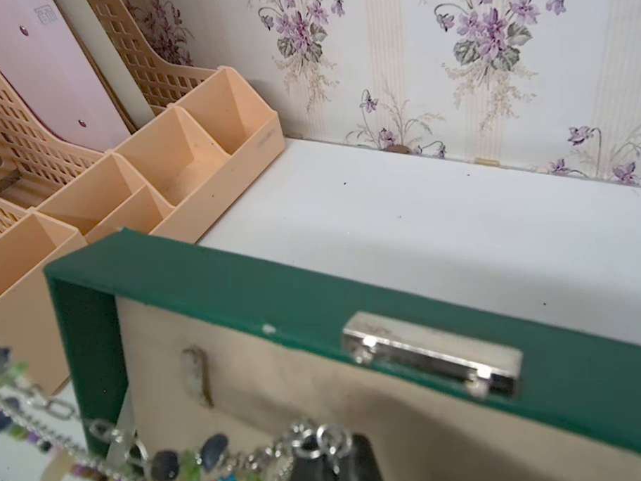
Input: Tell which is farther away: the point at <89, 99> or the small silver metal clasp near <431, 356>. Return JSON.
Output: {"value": "point at <89, 99>"}
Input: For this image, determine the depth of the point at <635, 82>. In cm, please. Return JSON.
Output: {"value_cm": 38.2}
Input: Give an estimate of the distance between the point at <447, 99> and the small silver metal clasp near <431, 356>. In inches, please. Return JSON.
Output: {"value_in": 16.8}
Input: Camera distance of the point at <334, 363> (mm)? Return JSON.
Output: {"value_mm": 123}
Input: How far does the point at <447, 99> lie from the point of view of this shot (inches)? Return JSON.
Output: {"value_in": 18.5}
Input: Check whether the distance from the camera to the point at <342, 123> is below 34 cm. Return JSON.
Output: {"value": false}
